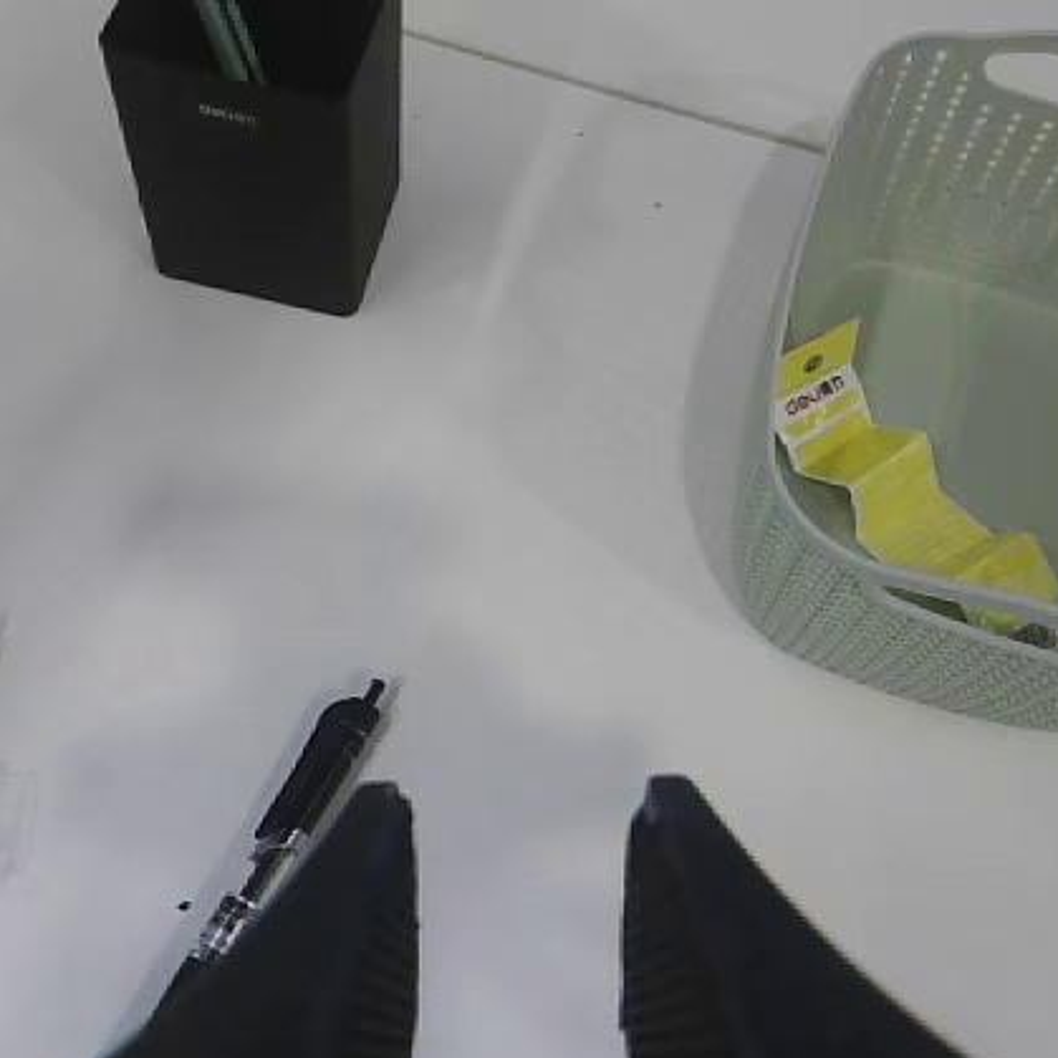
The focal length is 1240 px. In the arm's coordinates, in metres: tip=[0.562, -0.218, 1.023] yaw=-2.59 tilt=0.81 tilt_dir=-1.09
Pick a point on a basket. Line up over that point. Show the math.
Basket: at (978, 635)
Where the gripper would land: (441, 972)
Offset right in the picture: about 0.138 m
Offset up in the picture: about 0.079 m
Picture right, in the arm's axes = (cos(yaw), sin(yaw)) = (cos(-2.59), sin(-2.59)) = (-0.852, -0.524)
Picture up, in the arm's axes = (-sin(yaw), cos(yaw)) = (0.524, -0.852)
Move = offset right * picture right + offset up * picture up = 0.138 * (-0.852, -0.524) + 0.079 * (0.524, -0.852) = (-0.076, -0.140) m
Target = tip + move = (0.562, -0.218) + (-0.076, -0.140) = (0.486, -0.358) m
Length of the move = sqrt((-0.076)^2 + (-0.140)^2) = 0.159 m
Lined up to begin with (within 0.02 m)? 0.159 >= 0.02, so no
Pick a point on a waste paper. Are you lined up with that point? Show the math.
Waste paper: at (900, 496)
Where the gripper would land: (441, 972)
Offset right in the picture: about 0.153 m
Offset up in the picture: about 0.151 m
Picture right, in the arm's axes = (cos(yaw), sin(yaw)) = (cos(-2.59), sin(-2.59)) = (-0.852, -0.524)
Picture up, in the arm's axes = (-sin(yaw), cos(yaw)) = (0.524, -0.852)
Move = offset right * picture right + offset up * picture up = 0.153 * (-0.852, -0.524) + 0.151 * (0.524, -0.852) = (-0.051, -0.209) m
Target = tip + move = (0.562, -0.218) + (-0.051, -0.209) = (0.511, -0.427) m
Length of the move = sqrt((-0.051)^2 + (-0.209)^2) = 0.215 m
Lined up (within 0.02 m)? 0.215 >= 0.02, so no
